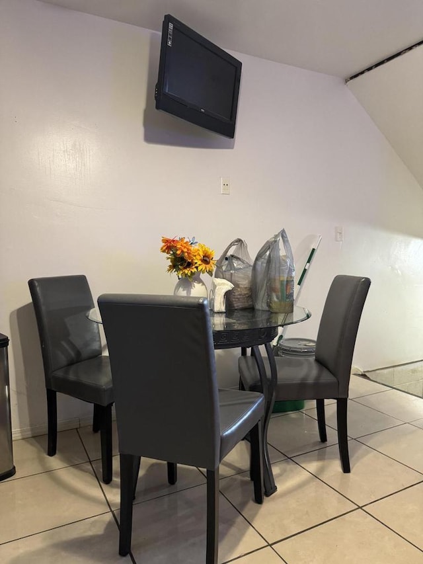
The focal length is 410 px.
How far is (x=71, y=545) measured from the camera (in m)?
1.53

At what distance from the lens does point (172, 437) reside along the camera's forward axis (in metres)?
1.35

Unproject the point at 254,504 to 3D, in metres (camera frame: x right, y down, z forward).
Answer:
(0.19, 0.96, 1.77)

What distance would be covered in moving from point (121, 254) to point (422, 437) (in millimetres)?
2116

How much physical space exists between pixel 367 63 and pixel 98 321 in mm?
2786

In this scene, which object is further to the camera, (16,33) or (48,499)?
(16,33)

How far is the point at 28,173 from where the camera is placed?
2332 mm

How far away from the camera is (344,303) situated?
2076 millimetres

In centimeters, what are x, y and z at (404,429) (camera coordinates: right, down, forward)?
(119, 90, 253)

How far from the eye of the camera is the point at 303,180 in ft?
10.7

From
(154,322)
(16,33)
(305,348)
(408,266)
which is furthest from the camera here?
(408,266)

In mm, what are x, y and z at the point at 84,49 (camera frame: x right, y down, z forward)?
(-747, -1370, 2432)

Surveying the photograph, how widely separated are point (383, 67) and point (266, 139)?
3.40ft

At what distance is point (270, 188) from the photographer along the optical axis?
10.2 ft

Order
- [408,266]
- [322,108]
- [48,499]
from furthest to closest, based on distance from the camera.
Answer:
1. [408,266]
2. [322,108]
3. [48,499]

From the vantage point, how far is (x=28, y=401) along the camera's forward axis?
2428 mm

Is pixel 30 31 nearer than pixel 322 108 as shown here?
Yes

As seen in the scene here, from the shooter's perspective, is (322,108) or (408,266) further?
(408,266)

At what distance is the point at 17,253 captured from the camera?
2336 millimetres

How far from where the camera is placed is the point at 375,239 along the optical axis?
372 cm

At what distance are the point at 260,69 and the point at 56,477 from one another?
2912 mm

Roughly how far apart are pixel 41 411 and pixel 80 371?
0.57 m

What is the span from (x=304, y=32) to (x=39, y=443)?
9.76ft
